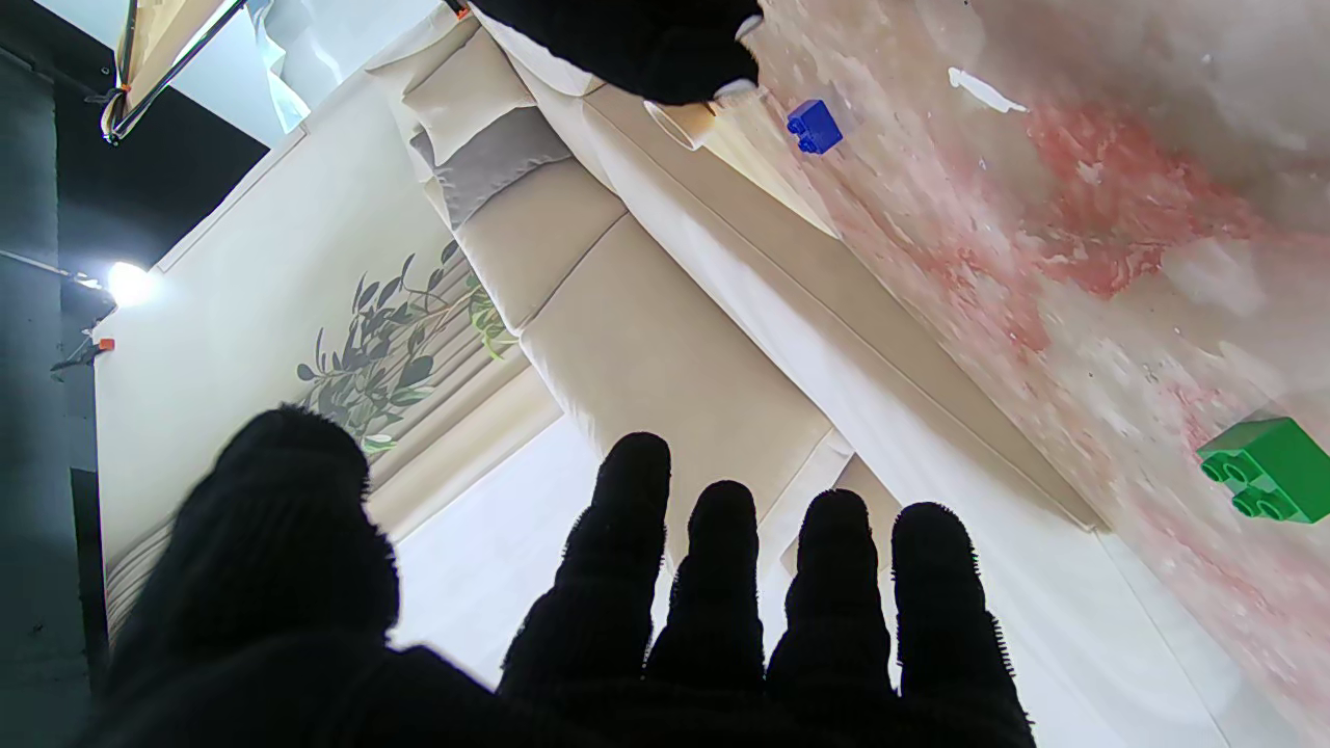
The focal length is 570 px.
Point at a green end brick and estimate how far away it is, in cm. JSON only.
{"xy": [1262, 458], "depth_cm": 19.6}
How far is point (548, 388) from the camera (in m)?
0.644
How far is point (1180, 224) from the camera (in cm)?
18.3
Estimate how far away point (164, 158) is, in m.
2.632
